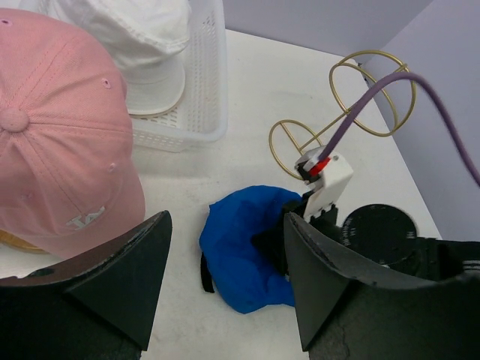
**What lateral correction lines the TCP up with the white hat seen at (142, 33) in centimetres? Count right as positive.**
-11.7

**How far away along the pointing direction is the white basket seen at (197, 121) from the gripper fingertips in centimetres?**
28.9

**Q: lateral offset of the pink cap from the end effector's fingertips. Give it in centimetres. Count right as positive.**
-11.6

**left or right of the jaws: the white basket**
left

**Distance from the jaw tips to the pink cap along the approach axis in centimetres?**
4.6

